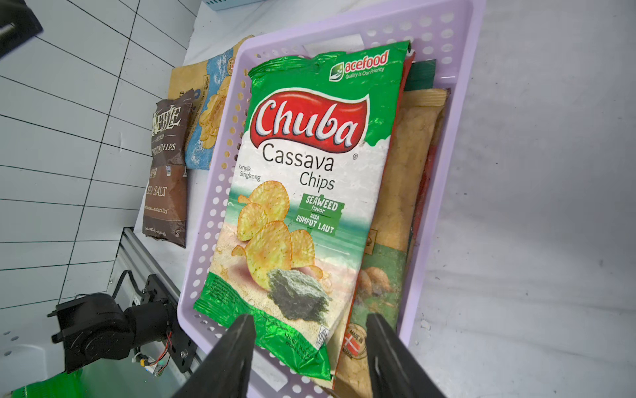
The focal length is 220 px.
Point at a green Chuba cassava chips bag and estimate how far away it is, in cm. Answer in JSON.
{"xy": [321, 115], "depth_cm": 21.9}
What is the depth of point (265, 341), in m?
0.218
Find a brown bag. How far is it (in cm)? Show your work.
Location: (166, 191)
Edges: (163, 239), (171, 100)
Span in the image = sqrt((171 - 163)^2 + (239 - 100)^2) = 139 px
True span: about 27.5 cm
Distance = focal length * true span / span in the image = 220 * 27.5 / 139 = 43.5 cm
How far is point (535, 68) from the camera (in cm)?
19.2
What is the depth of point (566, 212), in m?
0.170
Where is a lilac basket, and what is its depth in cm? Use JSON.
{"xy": [440, 25], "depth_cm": 18.0}
